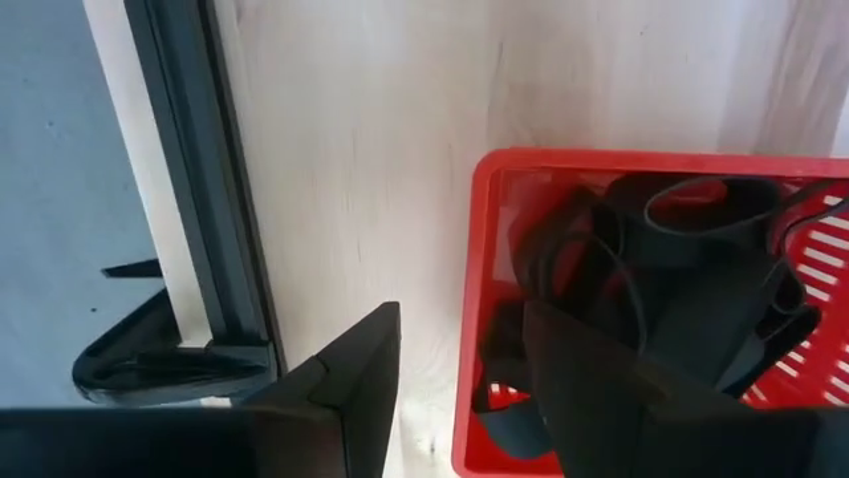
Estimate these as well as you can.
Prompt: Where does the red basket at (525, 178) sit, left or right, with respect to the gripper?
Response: Right

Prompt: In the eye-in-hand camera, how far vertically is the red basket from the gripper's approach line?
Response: Up 2.2 centimeters

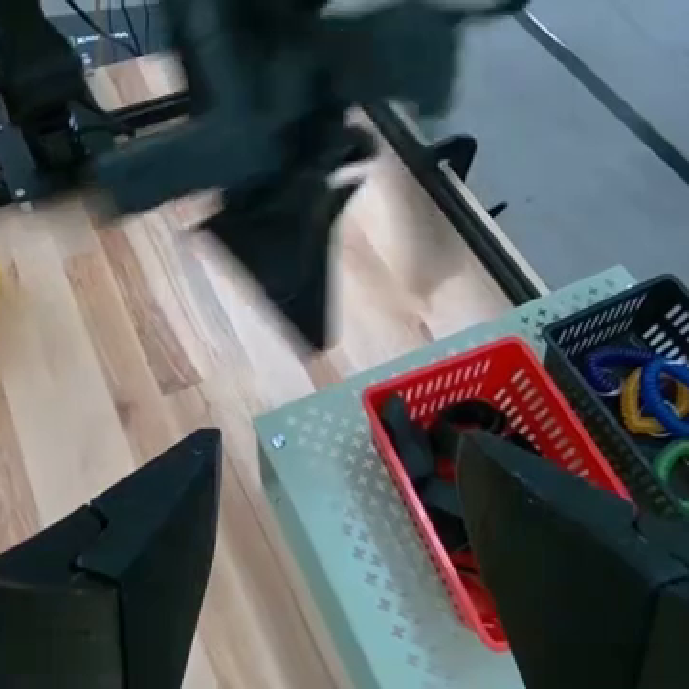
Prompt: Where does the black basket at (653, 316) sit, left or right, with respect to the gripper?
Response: Right

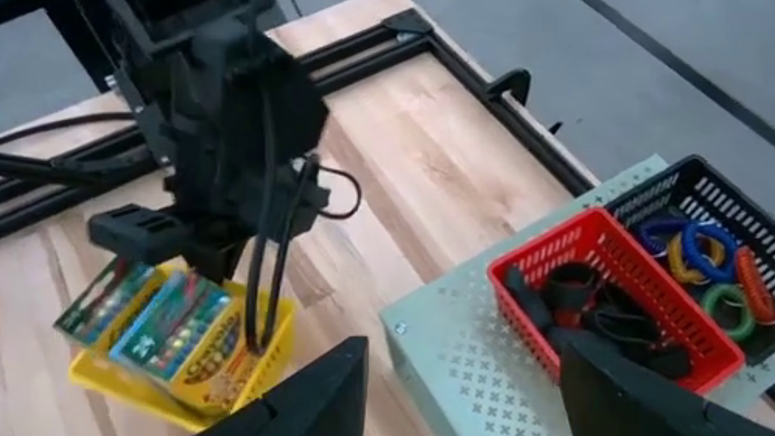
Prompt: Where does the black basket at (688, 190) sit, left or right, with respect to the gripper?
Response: Right

